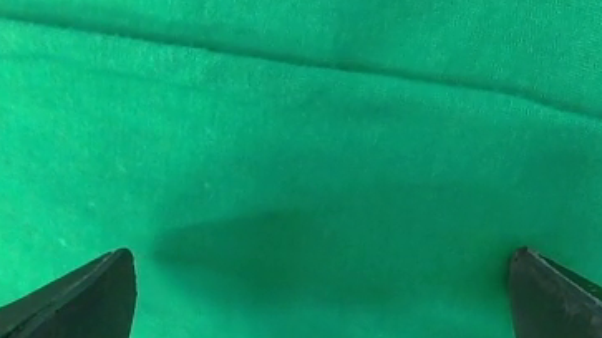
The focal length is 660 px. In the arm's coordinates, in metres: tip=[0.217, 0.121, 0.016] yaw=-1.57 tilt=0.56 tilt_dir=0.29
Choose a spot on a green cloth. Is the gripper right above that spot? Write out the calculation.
Green cloth: at (325, 45)
Where the gripper would land: (324, 258)
Error right in the picture ≈ 0.001 m
Error up in the picture ≈ 0.049 m
Picture right, in the arm's axes = (cos(yaw), sin(yaw)) = (cos(-1.57), sin(-1.57)) = (0.001, -1.000)
Picture up, in the arm's axes = (-sin(yaw), cos(yaw)) = (1.000, 0.001)
Move = error right × picture right + error up × picture up = 0.001 × (0.001, -1.000) + 0.049 × (1.000, 0.001) = (0.049, -0.001) m
New position = tip + move = (0.217, 0.121) + (0.049, -0.001) = (0.266, 0.120) m
Length of the move = √(0.049² + (-0.001)²) = 0.049 m
Lined up (within 0.02 m)? 0.049 ≥ 0.02, so no
